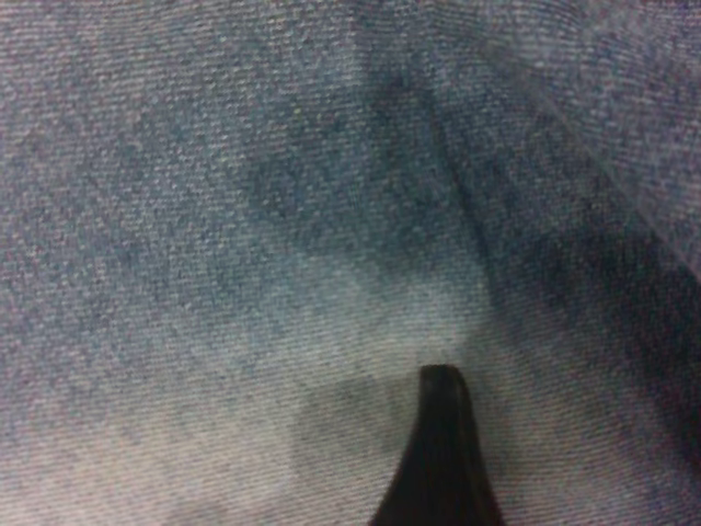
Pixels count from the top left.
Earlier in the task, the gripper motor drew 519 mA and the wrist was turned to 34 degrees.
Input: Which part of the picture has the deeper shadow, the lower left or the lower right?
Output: The lower right
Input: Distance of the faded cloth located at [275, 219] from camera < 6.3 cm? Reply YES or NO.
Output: NO
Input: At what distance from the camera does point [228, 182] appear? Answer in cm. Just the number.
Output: 11.9
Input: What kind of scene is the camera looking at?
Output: It is a close-up view of rumpled fabric that fills the whole frame.
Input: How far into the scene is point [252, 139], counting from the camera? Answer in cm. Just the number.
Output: 11.9
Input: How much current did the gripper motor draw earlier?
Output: 519 mA
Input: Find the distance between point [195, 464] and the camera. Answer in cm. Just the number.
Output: 12.1
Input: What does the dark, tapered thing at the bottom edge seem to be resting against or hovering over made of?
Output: Woven cloth that looks like denim
